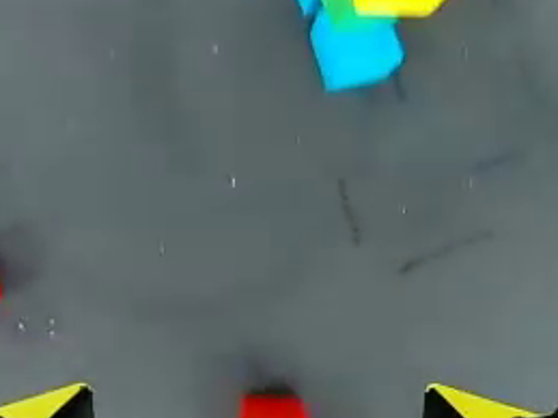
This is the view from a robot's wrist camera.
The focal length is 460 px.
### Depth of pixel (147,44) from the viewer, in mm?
About 205mm.

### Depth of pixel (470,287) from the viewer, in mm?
About 210mm.

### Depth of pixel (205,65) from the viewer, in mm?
About 206mm.

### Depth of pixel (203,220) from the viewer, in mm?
About 202mm.

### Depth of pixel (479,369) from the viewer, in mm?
About 208mm.

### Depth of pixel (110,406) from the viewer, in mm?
About 193mm.

